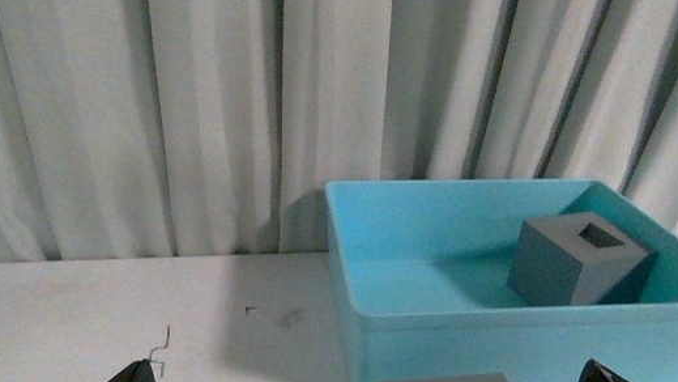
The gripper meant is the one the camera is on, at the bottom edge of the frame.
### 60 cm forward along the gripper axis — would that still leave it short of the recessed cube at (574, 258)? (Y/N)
N.

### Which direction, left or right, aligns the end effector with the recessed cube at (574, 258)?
Right for the recessed cube at (574, 258).

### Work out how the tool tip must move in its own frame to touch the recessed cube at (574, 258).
It's 23.8 cm right, 17.2 cm down and 33.7 cm forward.

